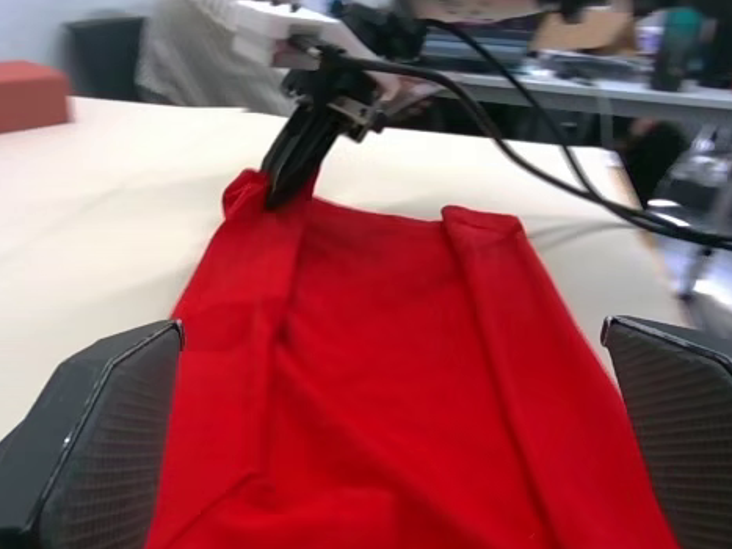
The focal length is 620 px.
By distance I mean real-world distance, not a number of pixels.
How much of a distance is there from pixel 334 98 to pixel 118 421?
0.33 metres

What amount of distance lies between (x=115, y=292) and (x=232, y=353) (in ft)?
0.37

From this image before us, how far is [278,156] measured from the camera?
1.281ft

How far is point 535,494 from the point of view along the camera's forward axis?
22.1 centimetres

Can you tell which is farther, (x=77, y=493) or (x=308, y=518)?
(x=308, y=518)

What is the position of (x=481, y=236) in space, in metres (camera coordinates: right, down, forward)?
(0.075, -0.025, 0.408)

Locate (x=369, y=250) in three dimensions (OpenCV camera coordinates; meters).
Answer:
(0.001, -0.015, 0.391)

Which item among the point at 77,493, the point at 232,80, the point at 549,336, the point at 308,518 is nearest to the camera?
the point at 77,493

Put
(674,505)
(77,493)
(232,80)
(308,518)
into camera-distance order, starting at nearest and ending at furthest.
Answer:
(77,493) < (674,505) < (308,518) < (232,80)

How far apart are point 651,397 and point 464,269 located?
287mm

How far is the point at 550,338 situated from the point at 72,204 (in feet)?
1.18

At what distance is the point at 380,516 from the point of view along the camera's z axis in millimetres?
198

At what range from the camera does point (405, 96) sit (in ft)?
1.29

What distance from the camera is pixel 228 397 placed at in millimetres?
244

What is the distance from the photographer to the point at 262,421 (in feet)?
0.77

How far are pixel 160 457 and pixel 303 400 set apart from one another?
6.57 inches

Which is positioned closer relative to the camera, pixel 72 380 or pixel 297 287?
pixel 72 380

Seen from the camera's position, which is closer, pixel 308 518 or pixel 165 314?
pixel 308 518

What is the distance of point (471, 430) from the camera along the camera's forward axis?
0.829ft

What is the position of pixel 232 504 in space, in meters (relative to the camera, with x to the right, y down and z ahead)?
(-0.044, 0.075, 0.198)

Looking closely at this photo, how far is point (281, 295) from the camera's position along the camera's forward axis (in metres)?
0.32

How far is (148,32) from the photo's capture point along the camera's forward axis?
1.01 metres
